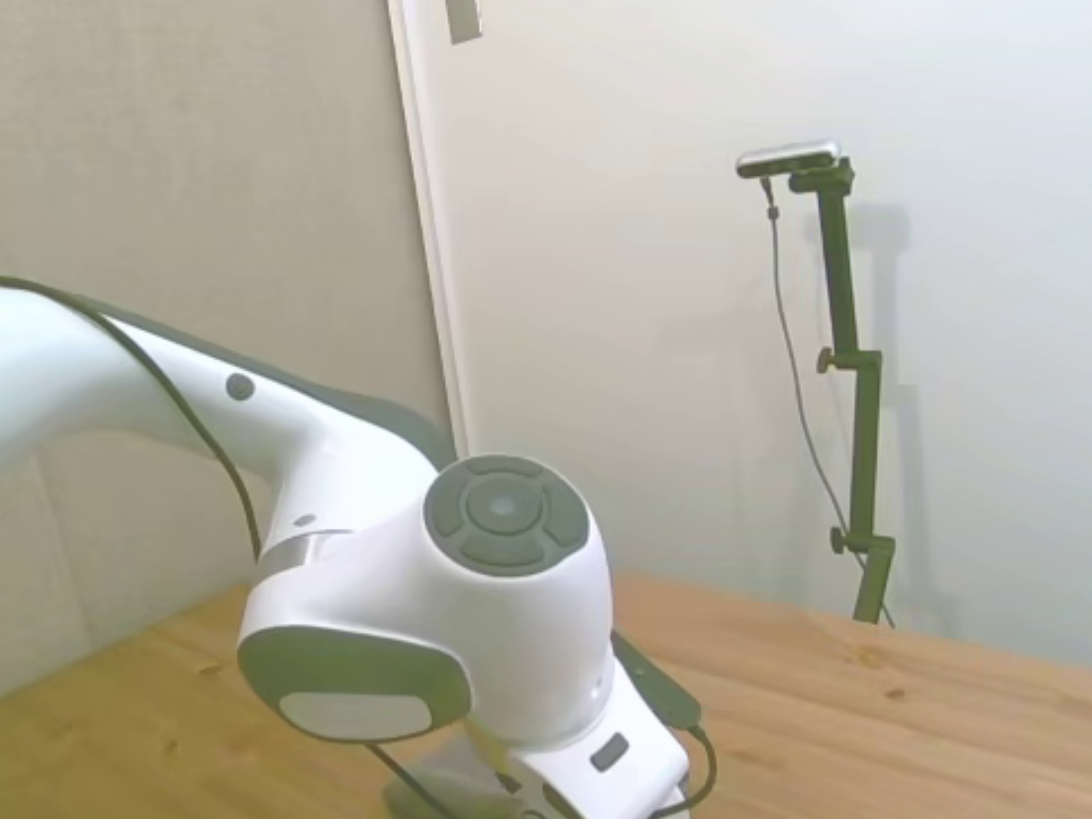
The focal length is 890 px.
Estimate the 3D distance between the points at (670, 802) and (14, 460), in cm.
35.7
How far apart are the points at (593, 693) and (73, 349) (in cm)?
29.0
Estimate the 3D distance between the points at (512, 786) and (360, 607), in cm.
31.3
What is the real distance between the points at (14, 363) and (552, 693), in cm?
27.2
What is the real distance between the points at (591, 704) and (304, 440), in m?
0.201
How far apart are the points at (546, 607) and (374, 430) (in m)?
0.150
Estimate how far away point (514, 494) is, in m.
0.388
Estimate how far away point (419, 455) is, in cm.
47.3
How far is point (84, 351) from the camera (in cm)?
38.9
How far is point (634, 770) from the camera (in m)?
0.447
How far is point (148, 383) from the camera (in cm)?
42.2
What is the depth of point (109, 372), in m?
0.402
